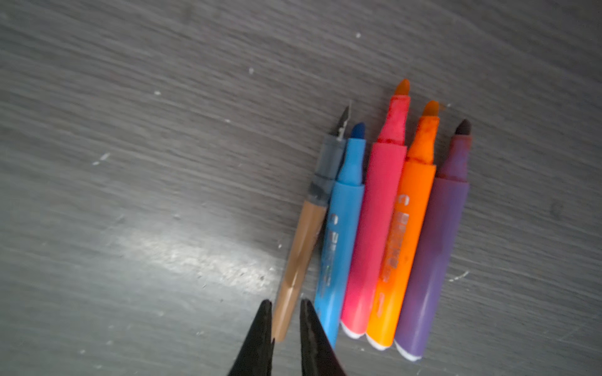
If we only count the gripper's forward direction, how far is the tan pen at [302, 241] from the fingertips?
Approx. 0.022 m.
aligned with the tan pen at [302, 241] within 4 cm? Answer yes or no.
Yes.
